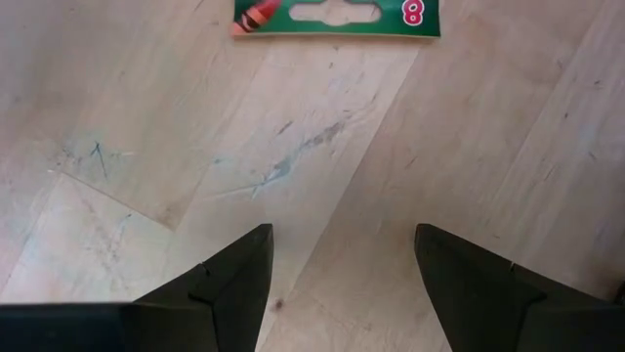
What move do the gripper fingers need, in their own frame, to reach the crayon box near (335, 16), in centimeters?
0.3 cm left, 7.1 cm up, 2.2 cm forward.
